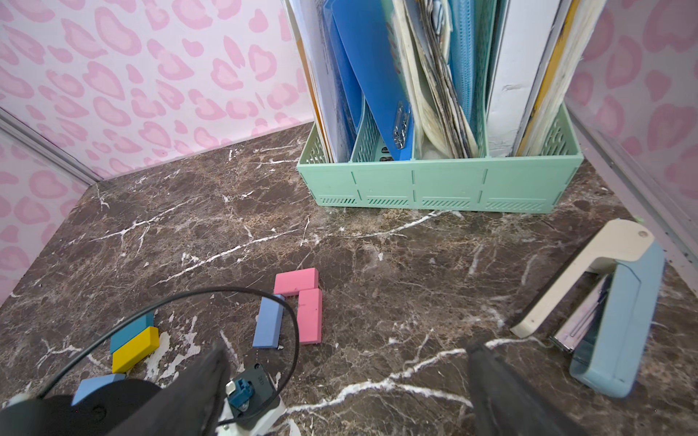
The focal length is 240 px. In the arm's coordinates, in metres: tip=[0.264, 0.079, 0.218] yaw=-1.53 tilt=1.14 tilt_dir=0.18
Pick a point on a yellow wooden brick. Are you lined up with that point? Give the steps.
Yellow wooden brick: at (144, 344)
Going straight down, the gripper lands at: (403, 399)
Gap right in the image ~ -0.361 m
Gap up in the image ~ 0.062 m
Image right, in the arm's axes = (cos(yaw), sin(yaw)) = (cos(-1.53), sin(-1.53)) = (0.041, -0.999)
Image up, in the arm's axes = (-sin(yaw), cos(yaw)) = (0.999, 0.041)
Move = gap right * image right + gap up * image up = -0.361 * (0.041, -0.999) + 0.062 * (0.999, 0.041) = (0.047, 0.363) m
Target = tip + move = (0.264, 0.079) + (0.047, 0.363) = (0.311, 0.442) m
Length of the move = sqrt(0.047**2 + 0.363**2) = 0.366 m
Lined up (within 0.02 m)? 0.366 >= 0.02, so no
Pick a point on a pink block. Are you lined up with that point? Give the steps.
Pink block: at (292, 282)
Going straight down, the gripper lands at: (403, 399)
Gap right in the image ~ -0.134 m
Gap up in the image ~ 0.125 m
Image right, in the arm's axes = (cos(yaw), sin(yaw)) = (cos(-1.53), sin(-1.53)) = (0.041, -0.999)
Image up, in the arm's axes = (-sin(yaw), cos(yaw)) = (0.999, 0.041)
Move = gap right * image right + gap up * image up = -0.134 * (0.041, -0.999) + 0.125 * (0.999, 0.041) = (0.119, 0.139) m
Target = tip + move = (0.264, 0.079) + (0.119, 0.139) = (0.383, 0.218) m
Length of the move = sqrt(0.119**2 + 0.139**2) = 0.183 m
Lined up (within 0.02 m)? 0.183 >= 0.02, so no
